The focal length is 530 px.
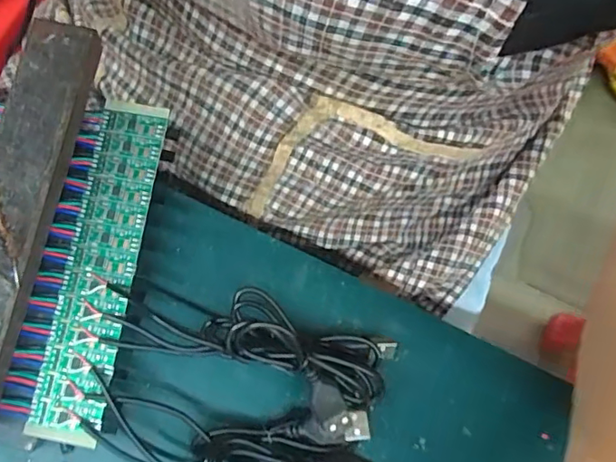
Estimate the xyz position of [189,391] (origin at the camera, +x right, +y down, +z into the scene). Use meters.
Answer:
(-0.058, 0.079, 0.250)

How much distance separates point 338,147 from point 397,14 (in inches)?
4.72

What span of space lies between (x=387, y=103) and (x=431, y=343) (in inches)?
5.05

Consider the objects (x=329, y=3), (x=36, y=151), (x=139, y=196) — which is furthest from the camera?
(x=139, y=196)

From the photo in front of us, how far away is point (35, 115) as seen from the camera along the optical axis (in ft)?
0.745

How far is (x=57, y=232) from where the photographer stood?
23.4cm

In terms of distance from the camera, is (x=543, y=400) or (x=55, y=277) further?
(x=543, y=400)

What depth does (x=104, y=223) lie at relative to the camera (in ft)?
0.787

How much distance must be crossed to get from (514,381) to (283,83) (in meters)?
0.195

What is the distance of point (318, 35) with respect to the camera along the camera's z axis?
0.217m

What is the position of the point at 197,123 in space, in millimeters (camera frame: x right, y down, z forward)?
(-68, -65, 320)

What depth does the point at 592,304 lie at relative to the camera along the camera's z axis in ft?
0.925

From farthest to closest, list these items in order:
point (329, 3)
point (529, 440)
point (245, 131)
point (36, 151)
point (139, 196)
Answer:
1. point (245, 131)
2. point (529, 440)
3. point (139, 196)
4. point (36, 151)
5. point (329, 3)

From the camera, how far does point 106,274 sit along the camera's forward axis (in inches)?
9.15

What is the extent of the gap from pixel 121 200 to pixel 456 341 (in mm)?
182

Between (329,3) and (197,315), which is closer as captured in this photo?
(329,3)

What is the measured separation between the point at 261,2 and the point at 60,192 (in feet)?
0.404

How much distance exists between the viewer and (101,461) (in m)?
0.226

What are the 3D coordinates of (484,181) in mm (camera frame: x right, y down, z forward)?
(112, -32, 391)

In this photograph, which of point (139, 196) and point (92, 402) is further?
point (139, 196)

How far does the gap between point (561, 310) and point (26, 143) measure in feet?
3.526

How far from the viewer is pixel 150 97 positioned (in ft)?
1.060

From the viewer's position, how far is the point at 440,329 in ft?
0.945
